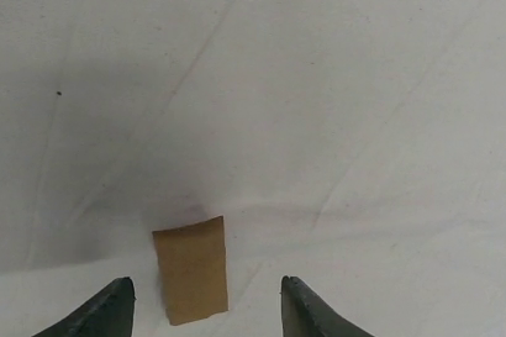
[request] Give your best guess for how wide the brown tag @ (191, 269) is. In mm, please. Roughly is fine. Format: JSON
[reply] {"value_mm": 25}
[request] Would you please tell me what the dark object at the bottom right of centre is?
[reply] A gripper finger
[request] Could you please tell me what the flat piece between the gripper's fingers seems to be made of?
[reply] It seems to be made of cardboard or stiff paper.
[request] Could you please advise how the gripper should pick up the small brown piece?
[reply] Close the fingers gently on its opposite side edges, taking care not to bend it.
